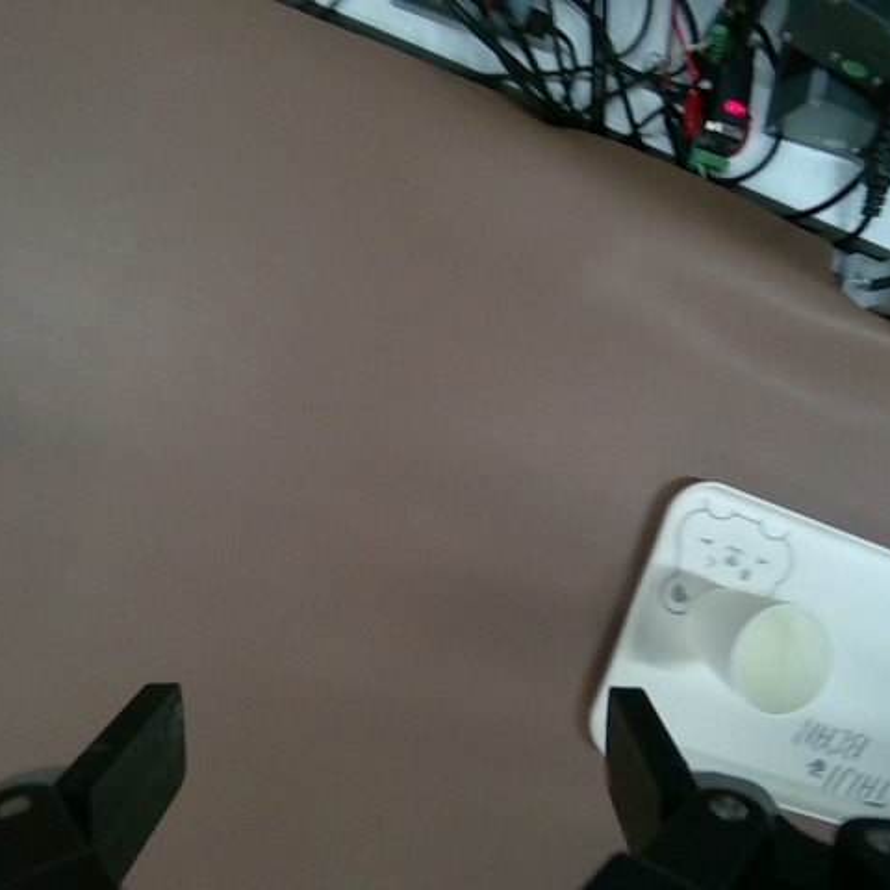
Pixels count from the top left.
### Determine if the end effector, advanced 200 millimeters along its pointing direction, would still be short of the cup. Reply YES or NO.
YES

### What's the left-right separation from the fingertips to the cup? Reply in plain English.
The left-right offset of the cup with respect to the end effector is 223 millimeters right.

